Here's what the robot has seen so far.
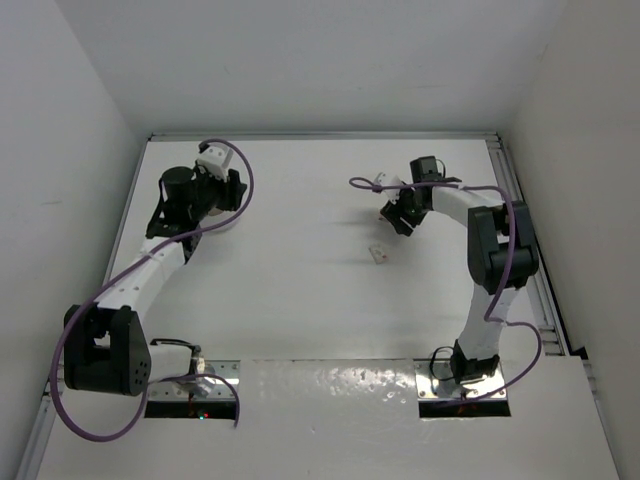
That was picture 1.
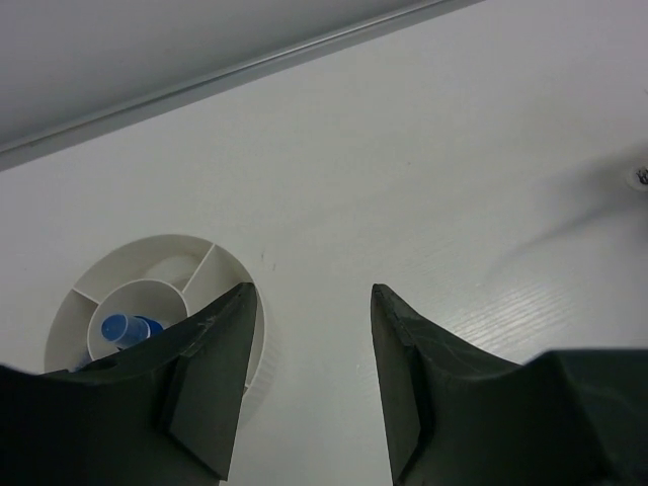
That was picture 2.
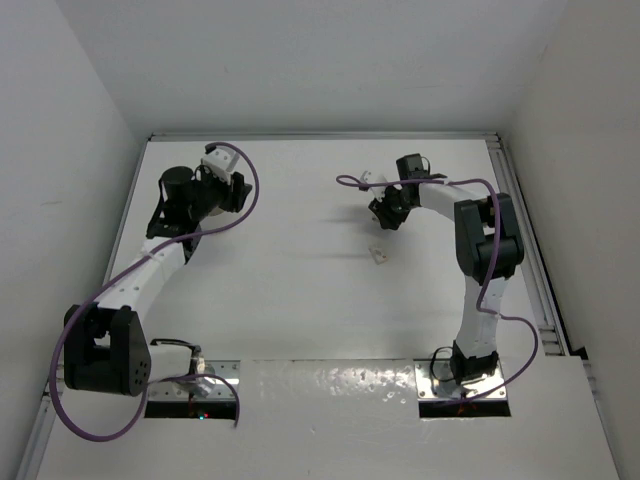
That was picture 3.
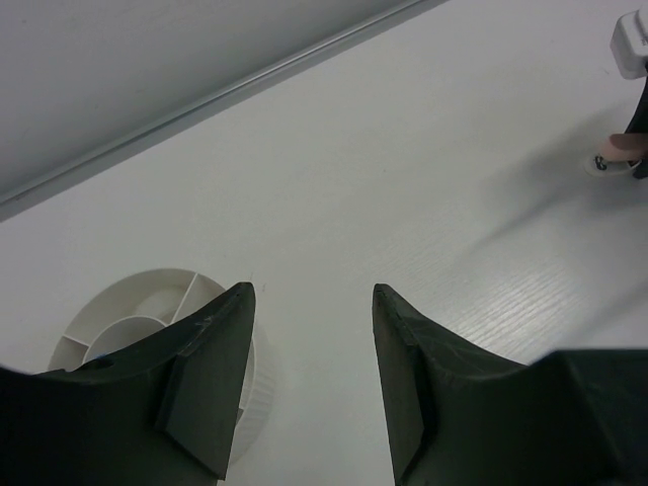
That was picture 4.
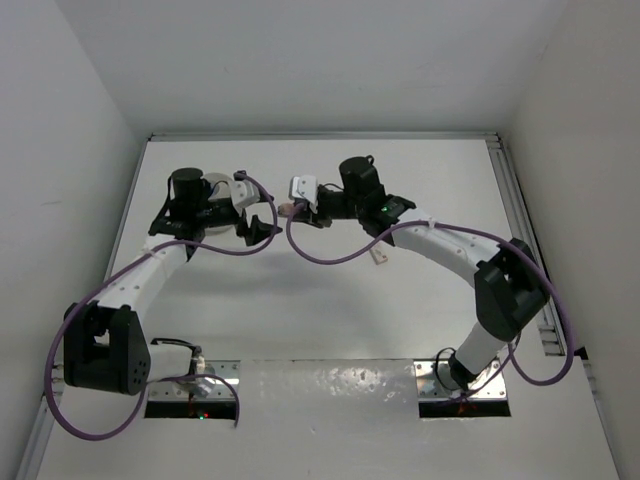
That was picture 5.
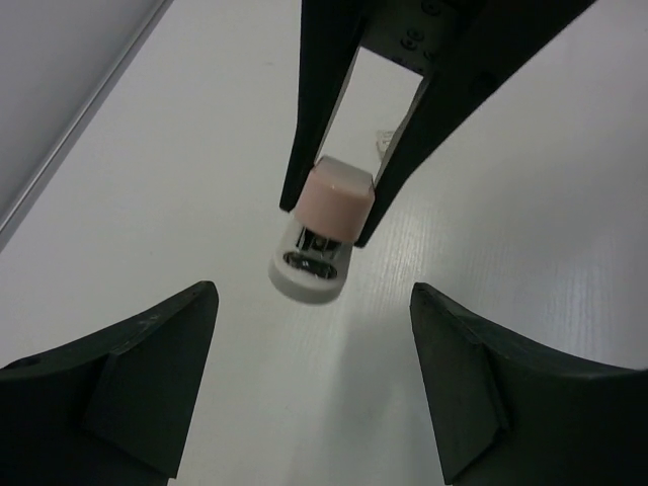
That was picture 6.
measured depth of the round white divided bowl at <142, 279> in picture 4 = 29 centimetres
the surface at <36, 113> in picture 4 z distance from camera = 43 centimetres
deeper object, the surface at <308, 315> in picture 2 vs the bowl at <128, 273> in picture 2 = the surface at <308, 315> in picture 2
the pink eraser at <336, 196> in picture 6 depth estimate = 11 centimetres
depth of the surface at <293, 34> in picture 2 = 50 centimetres
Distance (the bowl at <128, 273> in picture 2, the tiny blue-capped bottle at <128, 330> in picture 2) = 11 centimetres
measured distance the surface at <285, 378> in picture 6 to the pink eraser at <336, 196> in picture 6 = 26 centimetres
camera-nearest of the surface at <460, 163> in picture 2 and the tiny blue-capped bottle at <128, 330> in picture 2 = the tiny blue-capped bottle at <128, 330> in picture 2
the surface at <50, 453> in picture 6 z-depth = 6 centimetres
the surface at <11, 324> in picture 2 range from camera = 35 centimetres
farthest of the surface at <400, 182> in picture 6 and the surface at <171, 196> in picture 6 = the surface at <171, 196> in picture 6
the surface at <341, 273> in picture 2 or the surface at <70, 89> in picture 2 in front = the surface at <341, 273> in picture 2
